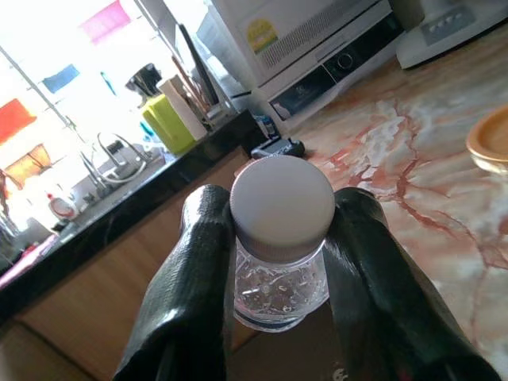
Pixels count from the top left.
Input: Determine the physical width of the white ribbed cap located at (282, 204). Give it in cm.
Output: 2.8 centimetres
